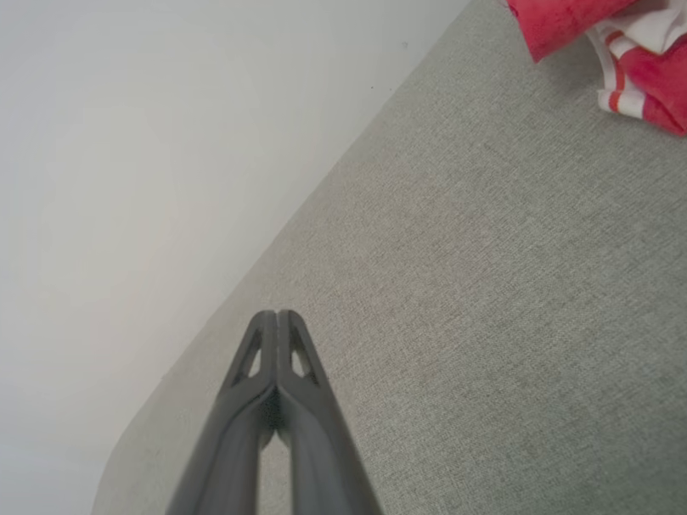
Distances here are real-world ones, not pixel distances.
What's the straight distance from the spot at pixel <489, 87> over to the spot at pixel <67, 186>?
Estimated: 59.4 centimeters.
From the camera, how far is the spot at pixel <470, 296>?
Approximately 21.9 centimeters.
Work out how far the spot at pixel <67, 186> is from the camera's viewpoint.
58.3 centimeters.
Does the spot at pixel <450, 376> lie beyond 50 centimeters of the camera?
no
